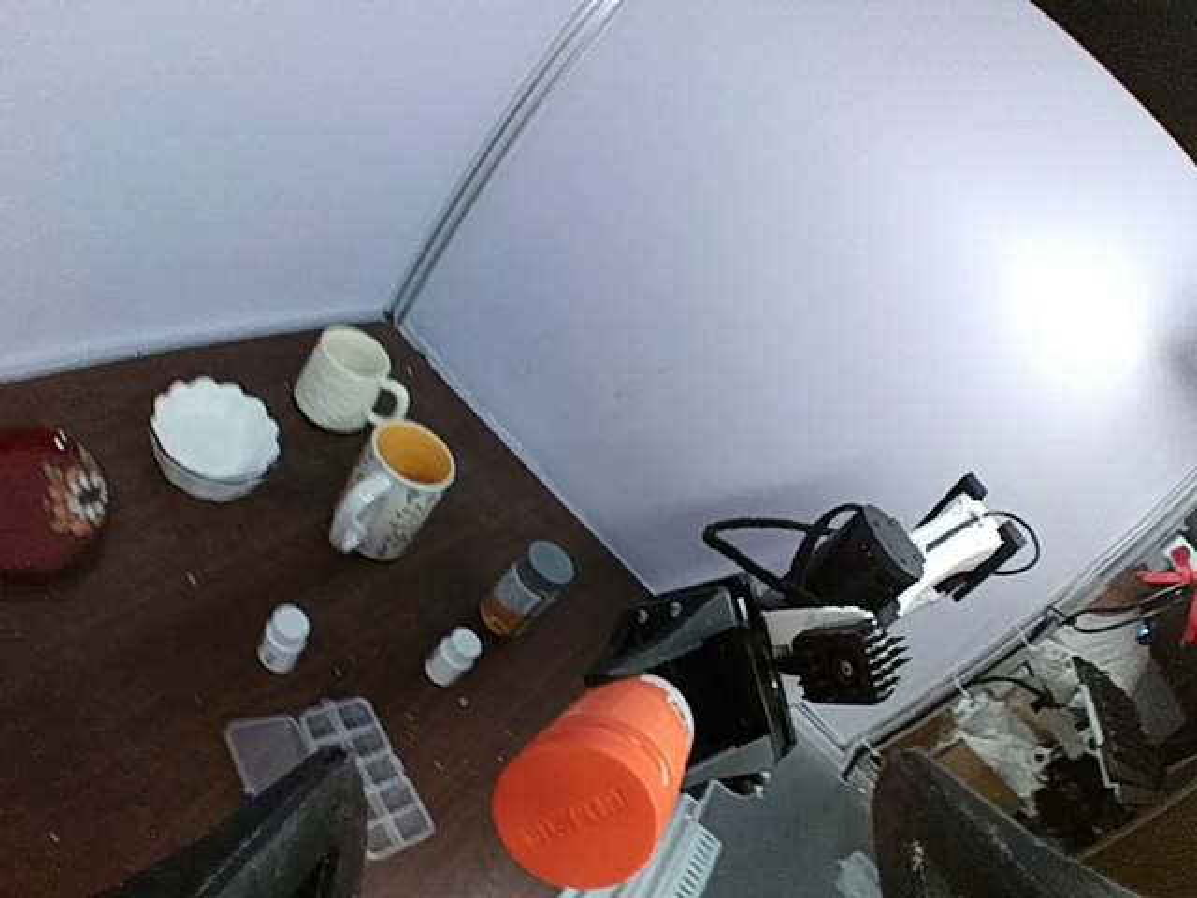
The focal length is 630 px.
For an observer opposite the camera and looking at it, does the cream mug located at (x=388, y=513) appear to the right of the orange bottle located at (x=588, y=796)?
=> yes
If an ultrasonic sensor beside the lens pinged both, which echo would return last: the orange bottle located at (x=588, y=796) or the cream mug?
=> the cream mug
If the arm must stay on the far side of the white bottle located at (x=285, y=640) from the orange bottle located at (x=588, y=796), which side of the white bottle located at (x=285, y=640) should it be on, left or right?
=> left
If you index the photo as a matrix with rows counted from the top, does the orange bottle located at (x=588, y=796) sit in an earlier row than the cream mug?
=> no
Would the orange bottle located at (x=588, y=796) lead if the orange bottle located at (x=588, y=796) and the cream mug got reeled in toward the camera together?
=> yes
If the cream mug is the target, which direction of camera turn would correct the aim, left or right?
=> left
